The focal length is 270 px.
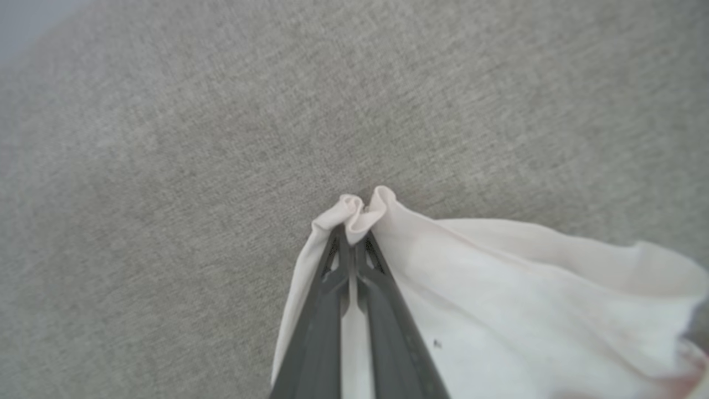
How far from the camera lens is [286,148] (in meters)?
0.095

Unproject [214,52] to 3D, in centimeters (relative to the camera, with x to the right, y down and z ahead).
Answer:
(-4.9, -5.5, 9.3)

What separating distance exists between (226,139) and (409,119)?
6.4 cm

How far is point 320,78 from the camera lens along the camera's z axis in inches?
3.60

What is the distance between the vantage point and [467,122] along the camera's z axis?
9.0cm

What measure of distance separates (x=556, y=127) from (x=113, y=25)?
0.535 feet

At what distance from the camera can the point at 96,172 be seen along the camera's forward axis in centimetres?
10.0

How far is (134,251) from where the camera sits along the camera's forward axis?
0.332 ft

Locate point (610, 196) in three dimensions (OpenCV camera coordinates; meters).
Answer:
(0.086, -0.005, 0.089)

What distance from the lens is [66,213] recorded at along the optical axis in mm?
102

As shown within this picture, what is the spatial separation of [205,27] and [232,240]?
75 mm

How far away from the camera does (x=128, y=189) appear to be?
3.91 inches

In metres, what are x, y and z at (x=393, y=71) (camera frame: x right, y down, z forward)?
(0.013, -0.046, 0.090)

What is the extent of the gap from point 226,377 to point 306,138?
9.6 centimetres

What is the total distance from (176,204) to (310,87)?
0.211ft

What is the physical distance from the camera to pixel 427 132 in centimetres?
9.1

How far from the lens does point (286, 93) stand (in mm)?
93

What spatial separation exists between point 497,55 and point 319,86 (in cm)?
5.9
